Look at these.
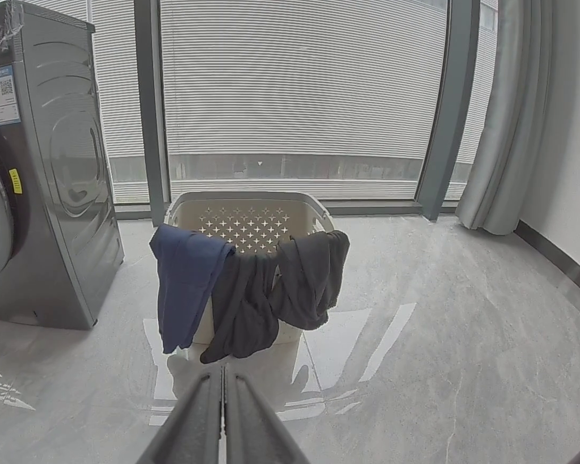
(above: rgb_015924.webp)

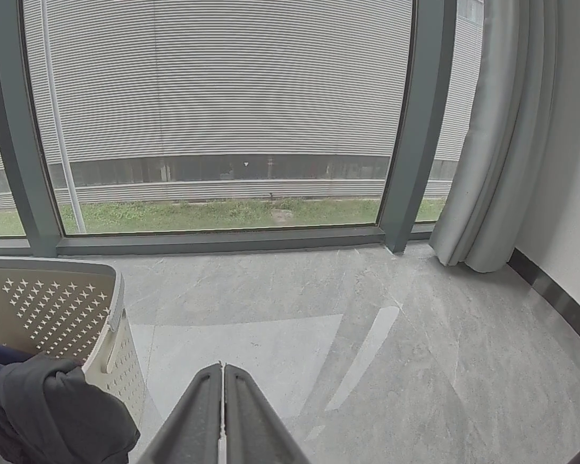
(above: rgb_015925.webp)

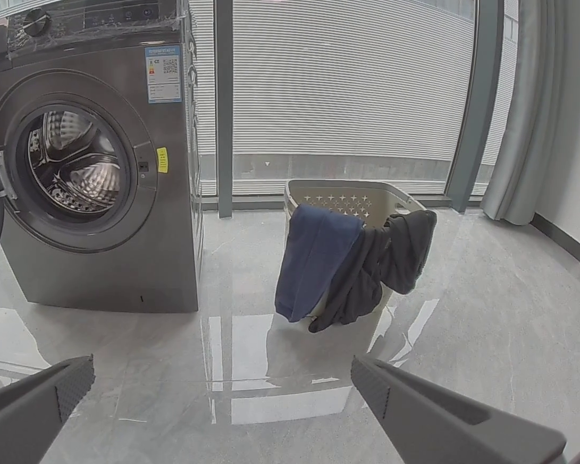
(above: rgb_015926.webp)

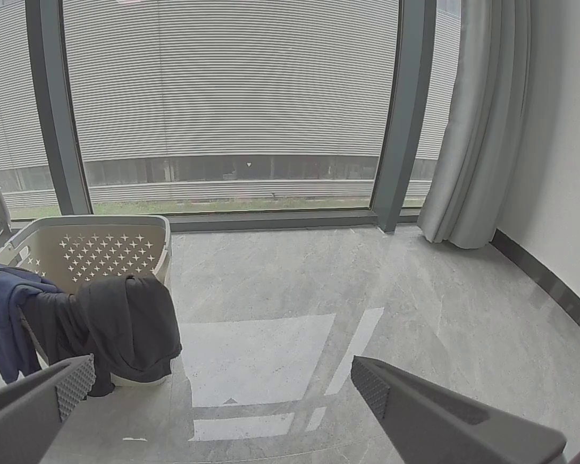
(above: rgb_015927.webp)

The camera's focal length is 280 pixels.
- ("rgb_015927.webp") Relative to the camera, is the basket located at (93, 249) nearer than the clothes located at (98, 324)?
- no
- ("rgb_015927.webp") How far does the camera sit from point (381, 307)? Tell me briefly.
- Point (381, 307) sits about 37.2 inches away.
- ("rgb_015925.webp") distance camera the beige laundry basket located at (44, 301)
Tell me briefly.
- Maybe 16.4 inches.
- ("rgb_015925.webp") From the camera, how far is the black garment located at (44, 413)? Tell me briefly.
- 7.7 inches from the camera.
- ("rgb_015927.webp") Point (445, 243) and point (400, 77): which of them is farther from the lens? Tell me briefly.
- Point (445, 243) is further away.
